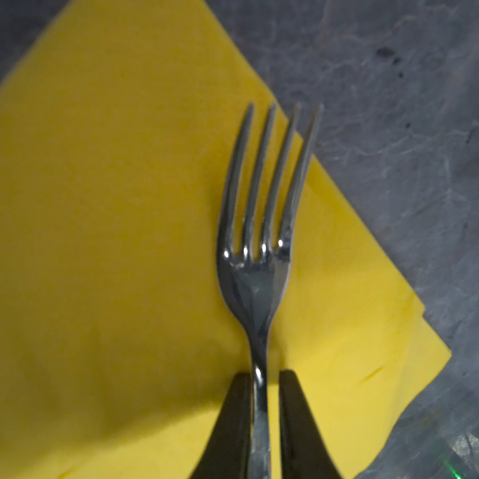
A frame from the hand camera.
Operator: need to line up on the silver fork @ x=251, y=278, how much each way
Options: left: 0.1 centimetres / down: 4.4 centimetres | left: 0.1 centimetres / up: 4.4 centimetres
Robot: left: 0.1 centimetres / up: 4.4 centimetres
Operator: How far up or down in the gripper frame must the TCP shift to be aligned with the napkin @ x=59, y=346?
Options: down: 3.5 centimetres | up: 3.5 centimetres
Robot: up: 3.5 centimetres
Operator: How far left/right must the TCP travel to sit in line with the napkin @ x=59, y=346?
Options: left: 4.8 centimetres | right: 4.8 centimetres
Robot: left: 4.8 centimetres
